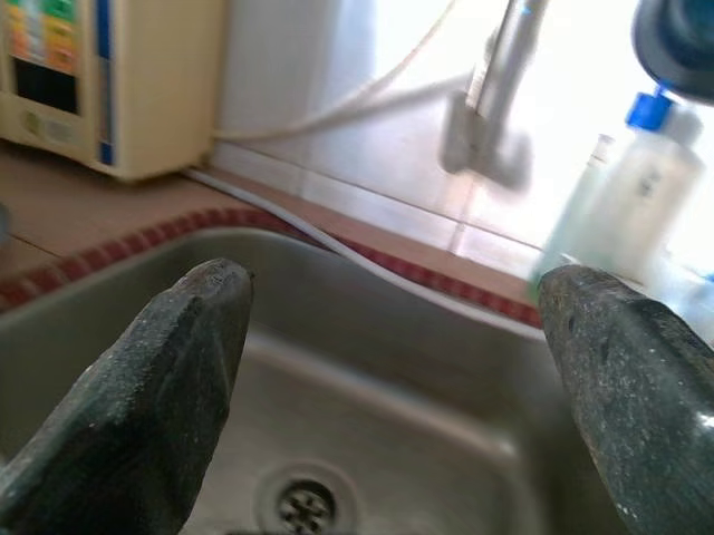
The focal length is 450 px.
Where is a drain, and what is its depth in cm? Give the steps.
Pixel: (299, 508)
Edges: (277, 507), (335, 507)
Apparent size = 335 - 277 = 58 px
Physical size ~ 4.9 cm
Distance = focal length * physical size / apparent size = 450 * 4.9 / 58 = 38.0 cm
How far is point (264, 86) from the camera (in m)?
0.500
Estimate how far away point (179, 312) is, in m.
0.070
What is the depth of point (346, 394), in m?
0.472
